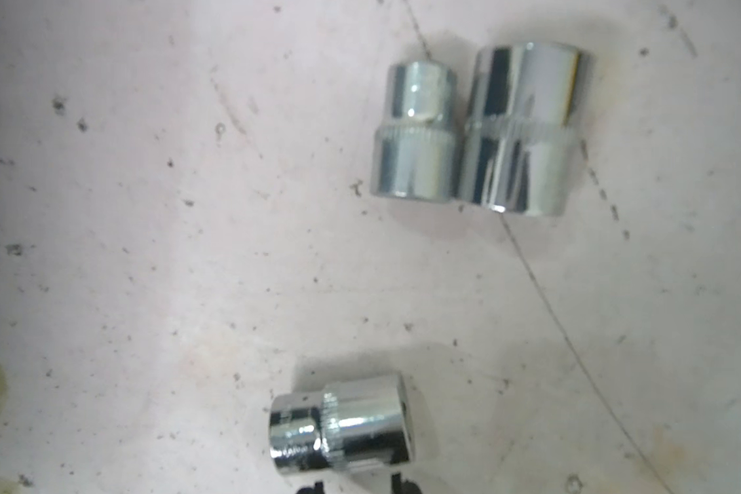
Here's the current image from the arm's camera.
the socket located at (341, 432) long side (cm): 3
